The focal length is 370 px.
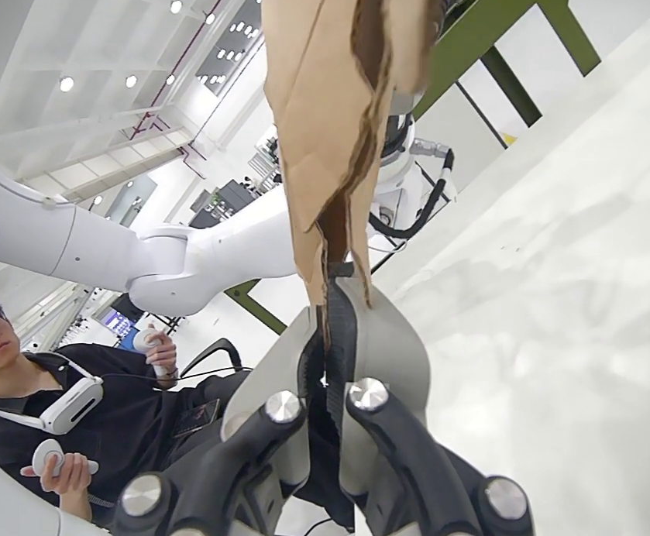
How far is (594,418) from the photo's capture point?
0.704ft

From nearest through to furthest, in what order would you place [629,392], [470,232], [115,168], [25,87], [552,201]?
[629,392], [552,201], [470,232], [25,87], [115,168]

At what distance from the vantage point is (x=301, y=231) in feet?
0.344

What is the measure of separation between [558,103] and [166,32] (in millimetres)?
6907

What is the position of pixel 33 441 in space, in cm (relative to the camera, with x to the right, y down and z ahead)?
(-67.9, 39.8, 81.7)

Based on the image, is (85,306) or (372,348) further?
(85,306)

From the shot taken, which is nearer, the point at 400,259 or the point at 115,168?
the point at 400,259

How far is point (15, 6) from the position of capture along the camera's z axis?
150.89 inches

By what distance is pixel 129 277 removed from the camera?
48.6 centimetres

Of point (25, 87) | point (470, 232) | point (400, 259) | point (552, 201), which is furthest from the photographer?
point (25, 87)

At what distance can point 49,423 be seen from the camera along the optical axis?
31.24 inches

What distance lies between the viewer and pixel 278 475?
79 millimetres

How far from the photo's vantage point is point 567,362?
25.5 centimetres

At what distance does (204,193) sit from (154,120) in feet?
5.676

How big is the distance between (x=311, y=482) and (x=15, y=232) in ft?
2.199

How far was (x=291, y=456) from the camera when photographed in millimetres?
81

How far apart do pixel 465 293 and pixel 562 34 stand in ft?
1.236

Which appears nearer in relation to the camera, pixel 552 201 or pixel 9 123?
pixel 552 201

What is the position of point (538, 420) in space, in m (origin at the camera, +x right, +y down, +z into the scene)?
(0.149, 0.107, 0.244)

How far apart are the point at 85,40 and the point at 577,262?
249.63 inches

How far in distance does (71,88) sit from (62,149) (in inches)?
33.61

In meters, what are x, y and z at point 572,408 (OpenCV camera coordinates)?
(0.164, 0.093, 0.230)

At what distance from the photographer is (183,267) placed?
490 millimetres
